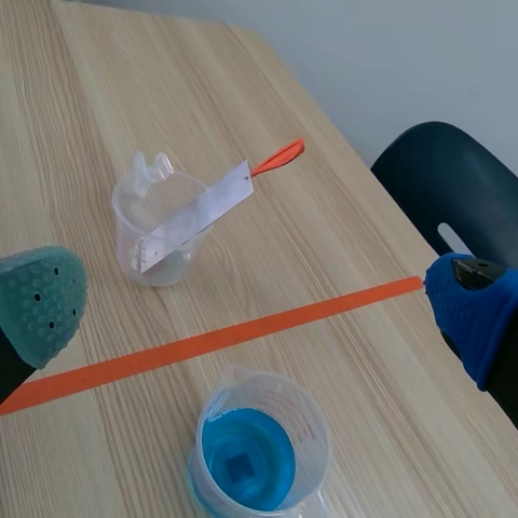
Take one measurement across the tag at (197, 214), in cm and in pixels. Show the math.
Real size ≈ 12.2 cm
Endpoints: (140, 257), (251, 175)
Size in the image = √((251 − 140)² + (257 − 175)²) = 138 px
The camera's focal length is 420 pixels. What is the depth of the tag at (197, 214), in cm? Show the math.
Depth = focal length × real size ÷ size in the image = 420 × 12.2 ÷ 138 = 37.1 cm
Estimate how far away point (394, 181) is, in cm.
81.0
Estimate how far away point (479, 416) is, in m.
0.467
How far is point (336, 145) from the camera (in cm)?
71.4
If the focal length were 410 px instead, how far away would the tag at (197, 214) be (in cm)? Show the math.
Depth = focal length × real size ÷ size in the image = 410 × 12.2 ÷ 138 = 36.2 cm
